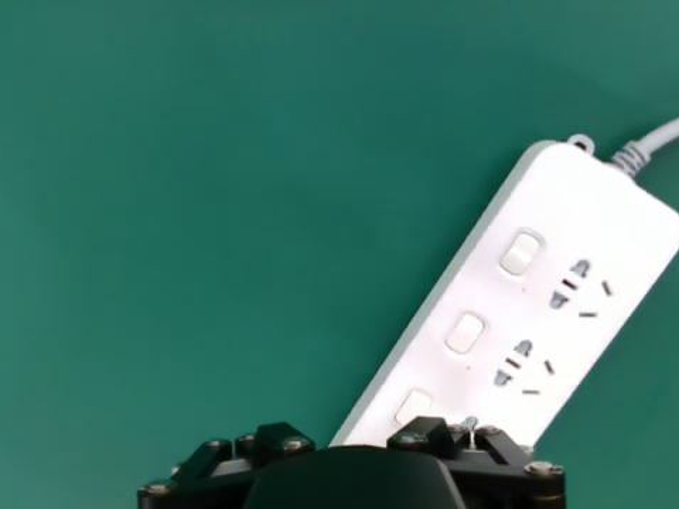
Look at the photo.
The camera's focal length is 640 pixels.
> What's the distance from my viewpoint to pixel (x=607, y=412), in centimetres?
Approx. 30.5 centimetres.
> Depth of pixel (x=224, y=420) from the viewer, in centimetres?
Approx. 31.2 centimetres.
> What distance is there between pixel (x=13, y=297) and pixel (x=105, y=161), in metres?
Approx. 0.079 metres.
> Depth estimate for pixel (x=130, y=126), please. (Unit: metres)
Approx. 0.288 metres.
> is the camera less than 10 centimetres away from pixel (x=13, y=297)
No.
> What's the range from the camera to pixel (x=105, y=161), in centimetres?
Approx. 29.1 centimetres.
